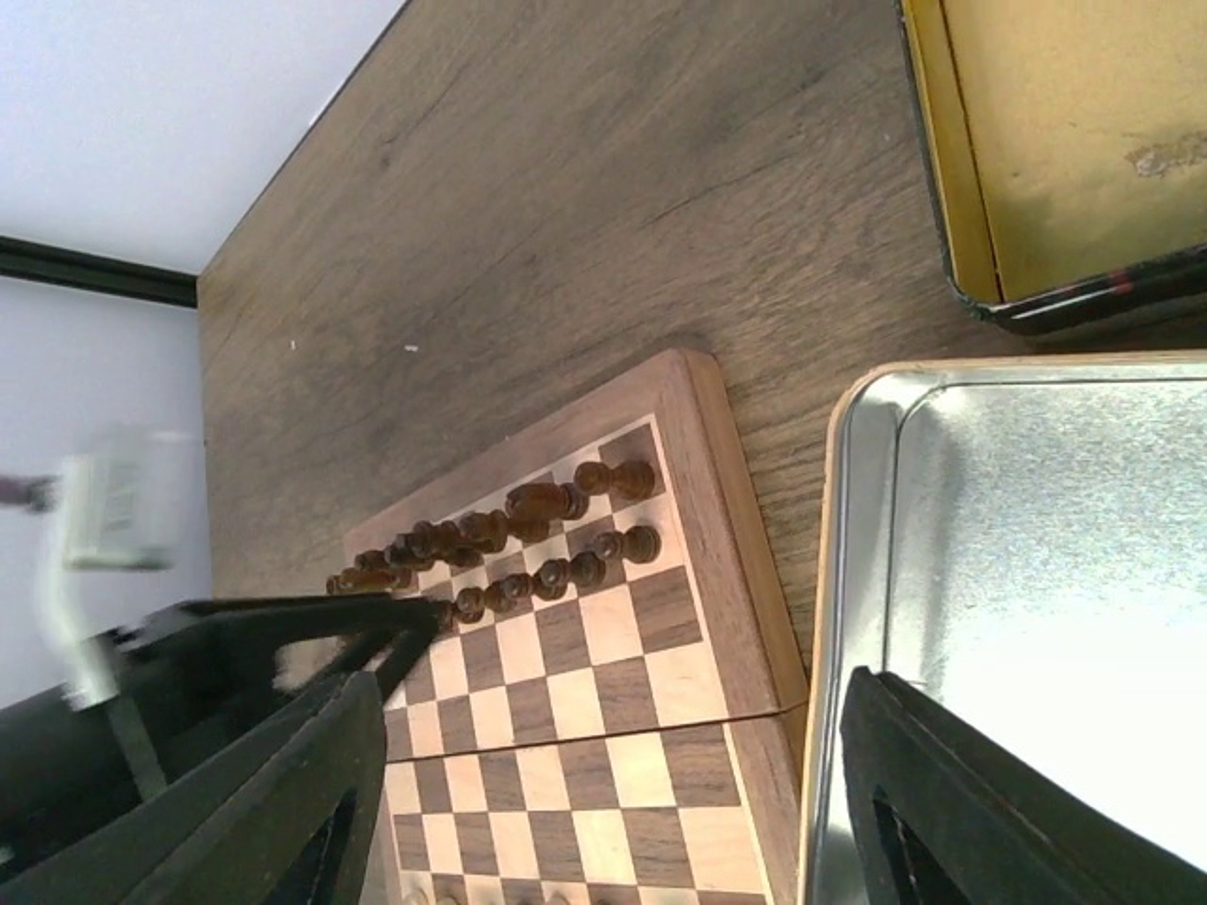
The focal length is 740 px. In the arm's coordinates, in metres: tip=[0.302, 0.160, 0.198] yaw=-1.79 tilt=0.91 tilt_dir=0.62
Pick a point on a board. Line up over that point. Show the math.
Board: pixel (593, 679)
Where the gripper would land: (1024, 615)
Gap right in the picture ≈ -0.163 m
Gap up in the picture ≈ -0.036 m
Picture right, in the arm's axes = (cos(yaw), sin(yaw)) = (cos(-1.79), sin(-1.79)) = (-0.217, -0.976)
Picture up, in the arm's axes = (-sin(yaw), cos(yaw)) = (0.976, -0.217)
Move = gap right × picture right + gap up × picture up = -0.163 × (-0.217, -0.976) + (-0.036) × (0.976, -0.217) = (0.000, 0.167) m
Target = tip + move = (0.302, 0.160) + (0.000, 0.167) = (0.302, 0.327) m
Length of the move = √(0.000² + 0.167²) = 0.167 m
Lined up before the move (within 0.02 m)? 0.167 ≥ 0.02, so no
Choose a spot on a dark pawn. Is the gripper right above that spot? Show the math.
Dark pawn: pixel (630, 479)
Where the gripper would land: (1024, 615)
Gap right in the picture ≈ -0.130 m
Gap up in the picture ≈ 0.047 m
Picture right, in the arm's axes = (cos(yaw), sin(yaw)) = (cos(-1.79), sin(-1.79)) = (-0.217, -0.976)
Picture up, in the arm's axes = (-sin(yaw), cos(yaw)) = (0.976, -0.217)
Move = gap right × picture right + gap up × picture up = -0.130 × (-0.217, -0.976) + 0.047 × (0.976, -0.217) = (0.074, 0.117) m
Target = tip + move = (0.302, 0.160) + (0.074, 0.117) = (0.376, 0.277) m
Length of the move = √(0.074² + 0.117²) = 0.138 m
Lined up (within 0.02 m)? 0.138 ≥ 0.02, so no
